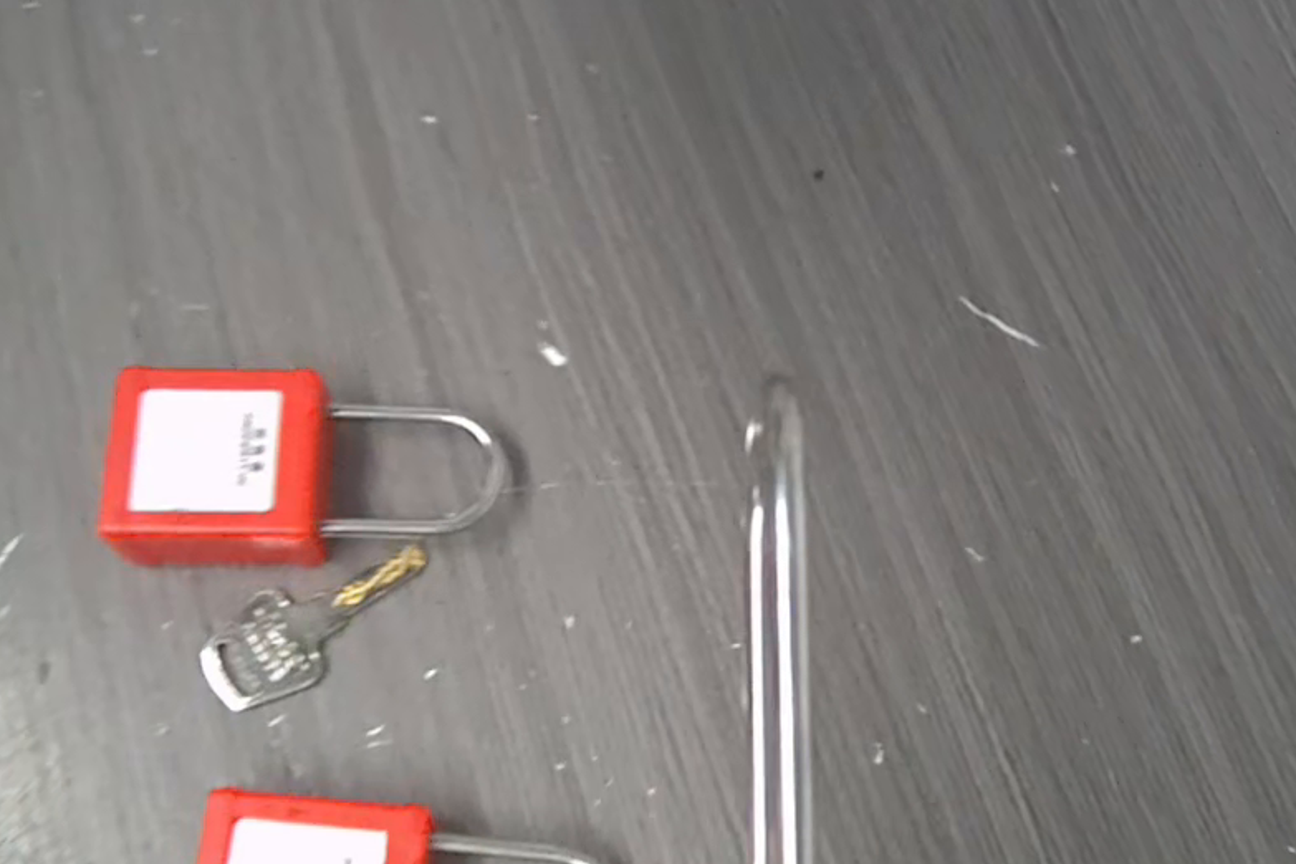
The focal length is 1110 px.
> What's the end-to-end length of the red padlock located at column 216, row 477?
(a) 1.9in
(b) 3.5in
b
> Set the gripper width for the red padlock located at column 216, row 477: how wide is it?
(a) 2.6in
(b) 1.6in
b
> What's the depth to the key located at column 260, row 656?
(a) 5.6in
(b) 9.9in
b
